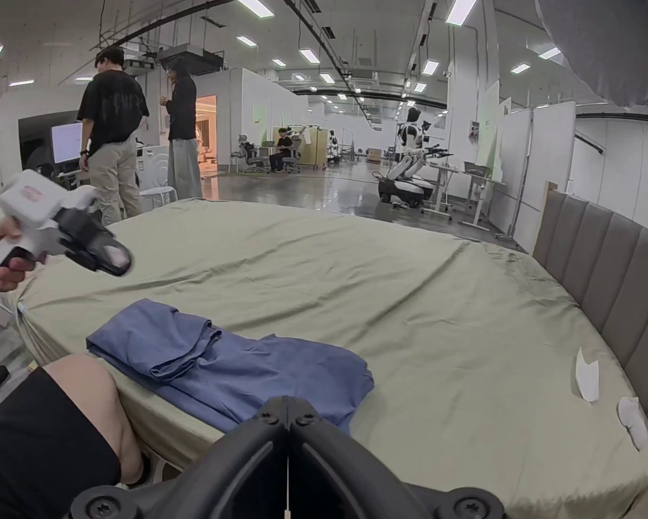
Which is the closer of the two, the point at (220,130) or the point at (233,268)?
the point at (233,268)
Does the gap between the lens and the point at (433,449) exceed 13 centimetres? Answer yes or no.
yes
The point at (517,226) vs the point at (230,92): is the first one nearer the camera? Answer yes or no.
yes
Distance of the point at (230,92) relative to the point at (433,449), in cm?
819.6 centimetres
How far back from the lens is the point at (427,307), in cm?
56.7 centimetres
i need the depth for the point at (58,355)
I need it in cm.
31.3 centimetres
